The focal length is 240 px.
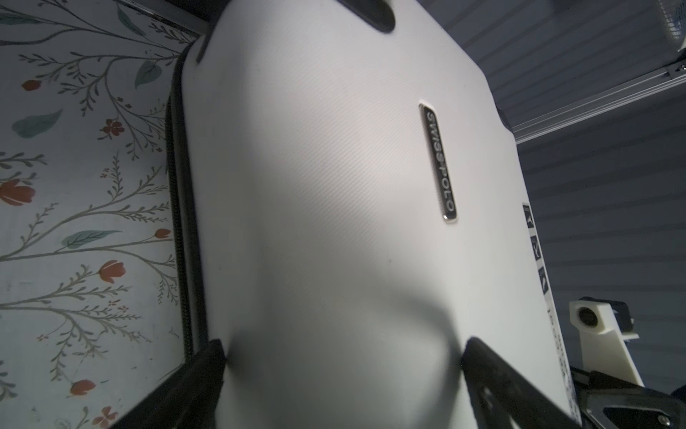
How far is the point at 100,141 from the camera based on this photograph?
20.0 centimetres

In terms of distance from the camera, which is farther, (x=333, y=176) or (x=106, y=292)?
(x=106, y=292)

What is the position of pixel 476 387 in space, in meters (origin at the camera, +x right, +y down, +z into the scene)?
(0.047, 0.057, 0.085)

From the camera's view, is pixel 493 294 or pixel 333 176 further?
pixel 493 294

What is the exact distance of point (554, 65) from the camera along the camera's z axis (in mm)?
448

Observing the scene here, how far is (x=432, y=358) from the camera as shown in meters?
0.090

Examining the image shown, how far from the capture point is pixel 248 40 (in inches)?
3.51

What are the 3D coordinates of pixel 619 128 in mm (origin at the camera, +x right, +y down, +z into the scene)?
(631, -184, 550)

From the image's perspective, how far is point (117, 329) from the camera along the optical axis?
0.607ft

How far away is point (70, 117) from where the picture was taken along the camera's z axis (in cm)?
19.0

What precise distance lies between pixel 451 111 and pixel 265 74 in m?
0.120

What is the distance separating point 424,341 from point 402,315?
0.045 ft

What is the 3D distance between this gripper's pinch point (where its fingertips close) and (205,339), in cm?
6.7

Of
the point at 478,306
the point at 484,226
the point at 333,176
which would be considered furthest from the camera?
the point at 484,226

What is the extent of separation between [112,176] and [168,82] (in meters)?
0.104

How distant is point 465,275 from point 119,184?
0.267 m

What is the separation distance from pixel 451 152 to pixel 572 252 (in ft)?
2.293

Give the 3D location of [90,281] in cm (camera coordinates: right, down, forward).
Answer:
(-19.1, 4.7, 18.1)

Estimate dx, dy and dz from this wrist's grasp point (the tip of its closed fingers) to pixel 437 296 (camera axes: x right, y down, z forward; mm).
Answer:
(39, -20, 4)

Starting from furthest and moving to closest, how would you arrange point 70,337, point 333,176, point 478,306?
point 70,337, point 478,306, point 333,176

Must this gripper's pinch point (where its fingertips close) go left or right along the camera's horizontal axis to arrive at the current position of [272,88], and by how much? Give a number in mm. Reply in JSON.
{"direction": "left", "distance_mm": 24}

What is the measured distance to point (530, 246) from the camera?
20.9 centimetres

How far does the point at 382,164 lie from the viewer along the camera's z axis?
94mm

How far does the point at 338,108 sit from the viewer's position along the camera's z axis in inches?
3.48

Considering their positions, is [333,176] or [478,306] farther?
[478,306]

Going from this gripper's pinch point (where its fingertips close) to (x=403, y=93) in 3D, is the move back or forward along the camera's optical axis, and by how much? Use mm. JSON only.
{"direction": "forward", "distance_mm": 25}
